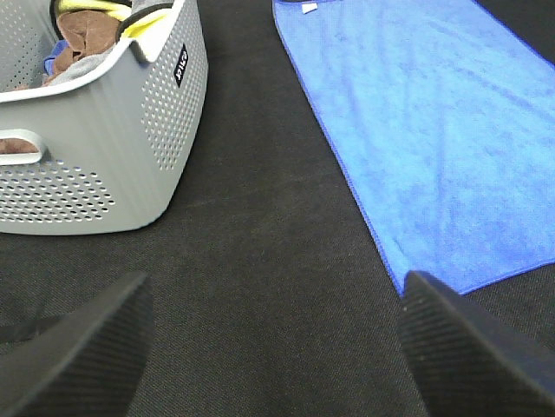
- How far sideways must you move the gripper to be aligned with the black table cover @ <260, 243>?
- left 0.4 inches
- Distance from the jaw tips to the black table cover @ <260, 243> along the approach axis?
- about 11.0 inches
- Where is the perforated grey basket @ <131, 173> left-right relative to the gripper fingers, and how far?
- left 4.8 inches
